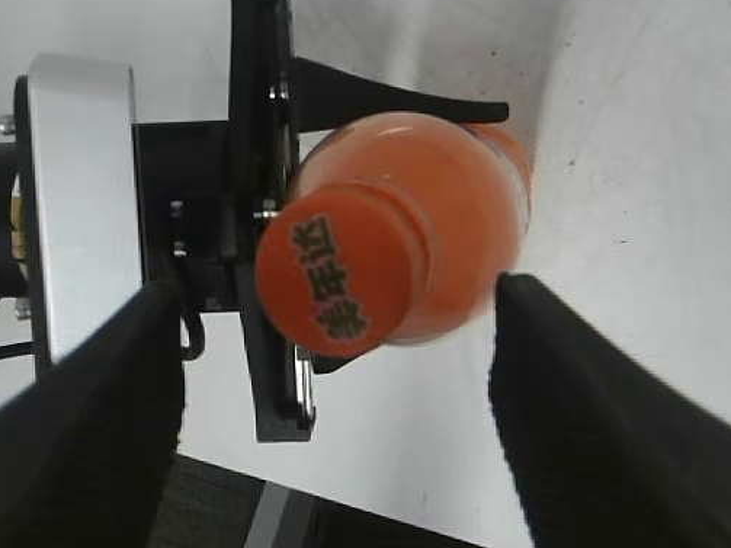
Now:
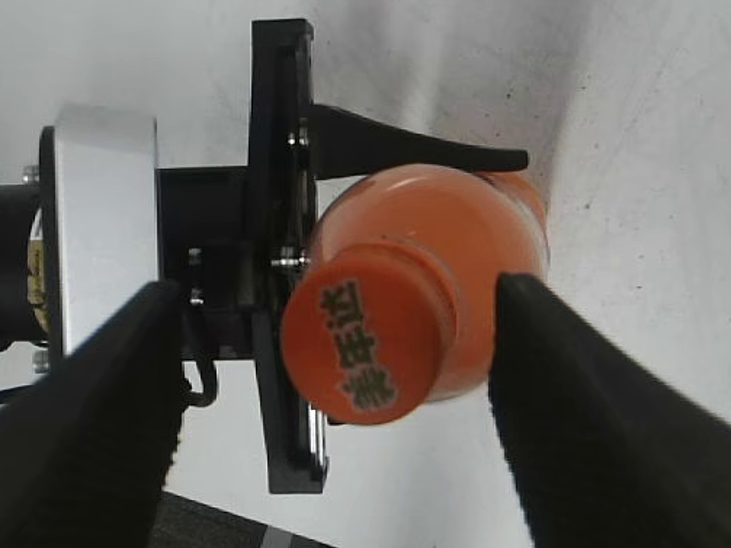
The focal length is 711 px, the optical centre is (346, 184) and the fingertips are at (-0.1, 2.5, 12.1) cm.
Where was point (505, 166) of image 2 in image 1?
[485, 118]
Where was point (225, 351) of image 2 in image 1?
[211, 303]
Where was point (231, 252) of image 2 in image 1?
[213, 203]
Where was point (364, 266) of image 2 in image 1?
[335, 203]
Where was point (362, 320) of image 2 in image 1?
[334, 254]
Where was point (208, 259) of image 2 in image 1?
[189, 210]
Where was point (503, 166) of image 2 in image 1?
[484, 118]
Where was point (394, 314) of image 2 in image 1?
[366, 249]
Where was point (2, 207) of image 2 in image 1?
out of view
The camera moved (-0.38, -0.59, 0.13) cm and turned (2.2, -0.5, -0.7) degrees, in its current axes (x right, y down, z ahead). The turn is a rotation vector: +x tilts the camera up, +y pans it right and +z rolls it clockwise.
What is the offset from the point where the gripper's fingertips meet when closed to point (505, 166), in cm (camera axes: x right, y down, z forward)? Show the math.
Same point in image 1: (485, 118)
Lens distortion: small
Corrected for the turn = (485, 118) rotated by (-2.2, 0.5, 0.7) degrees = (492, 147)
Parallax in y = 147 - 166 = -19 px
Pixels from centre = 147 - 184 = -37 px
Depth = (focal length · move down - pixels from centre · move ahead) / parallax = (711 · (-0.59) - (-37) · 0.13) / (-19) = (-419.49 - (-4.81)) / (-19) = -414.68 / (-19) = 21.8 cm
Right of the camera = (x - centre x) · depth / focal length = (505 - 346) · 21.8 / 711 = 4.9 cm
Down from the camera = (y - centre y) · depth / focal length = (166 - 184) · 21.8 / 711 = -0.6 cm
From the fingertips = (right, down, depth) - fingertips = (4.9, -0.6, 21.8) - (-0.1, 2.5, 12.1) = (5.0, -3.1, 9.7) cm
Would the fingertips close on that exact spot? no
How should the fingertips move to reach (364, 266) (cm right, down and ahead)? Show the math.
Same point in image 1: (335, 203)
Lens distortion: small
Corrected for the turn = (335, 203) rotated by (-2.2, 0.5, 0.7) degrees = (341, 230)
Parallax in y = 230 - 266 = -36 px
Pixels from centre = 230 - 184 = 46 px
Depth = (focal length · move down - pixels from centre · move ahead) / parallax = (711 · (-0.59) - 46 · 0.13) / (-36) = (-419.49 - 5.98) / (-36) = -425.47 / (-36) = 11.8 cm
Right of the camera = (x - centre x) · depth / focal length = (364 - 346) · 11.8 / 711 = 0.3 cm
Down from the camera = (y - centre y) · depth / focal length = (266 - 184) · 11.8 / 711 = 1.4 cm
From the fingertips = (right, down, depth) - fingertips = (0.3, 1.4, 11.8) - (-0.1, 2.5, 12.1) = (0.4, -1.1, -0.3) cm
Would the fingertips close on that exact spot? maybe
